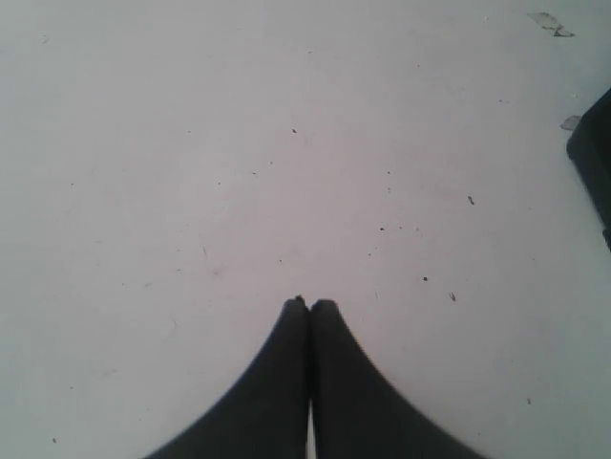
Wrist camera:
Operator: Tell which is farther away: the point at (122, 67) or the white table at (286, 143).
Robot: The point at (122, 67).
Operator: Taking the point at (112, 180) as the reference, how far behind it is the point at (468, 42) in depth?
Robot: 12.3 cm.
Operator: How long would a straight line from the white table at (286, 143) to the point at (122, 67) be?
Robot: 17.1 cm.
